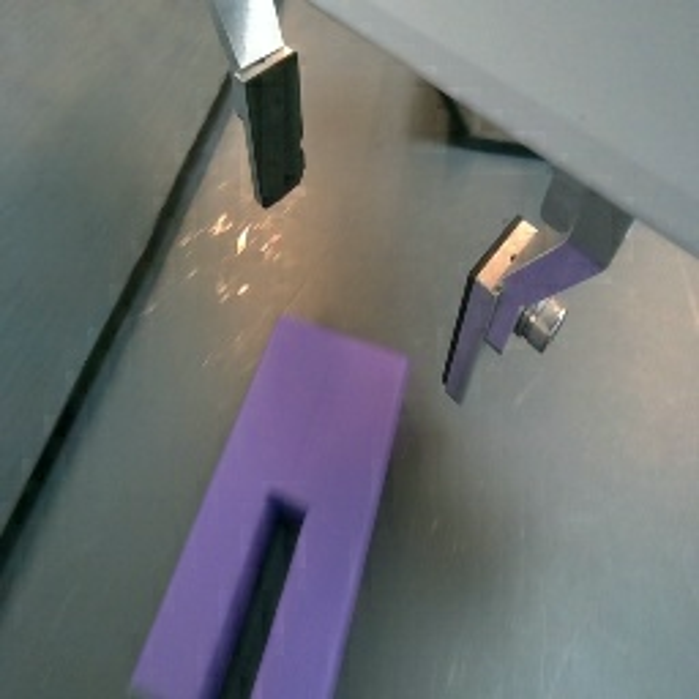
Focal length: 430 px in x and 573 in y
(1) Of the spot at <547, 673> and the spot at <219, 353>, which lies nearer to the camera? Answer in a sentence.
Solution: It looks like the spot at <547, 673> is nearer.
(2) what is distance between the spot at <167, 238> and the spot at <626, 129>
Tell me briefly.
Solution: Somewhere around 20.3 centimetres.
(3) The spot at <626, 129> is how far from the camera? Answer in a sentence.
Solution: It's about 5.6 centimetres away.
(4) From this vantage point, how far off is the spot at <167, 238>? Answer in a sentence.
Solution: Its depth is about 21.4 centimetres.
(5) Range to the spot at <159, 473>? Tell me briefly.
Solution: Roughly 16.0 centimetres from the viewpoint.
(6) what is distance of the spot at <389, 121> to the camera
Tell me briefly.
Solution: Estimated at 25.0 centimetres.
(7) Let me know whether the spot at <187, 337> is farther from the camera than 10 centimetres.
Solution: yep
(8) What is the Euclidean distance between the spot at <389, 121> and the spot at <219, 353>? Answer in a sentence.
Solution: They're about 14.6 centimetres apart.
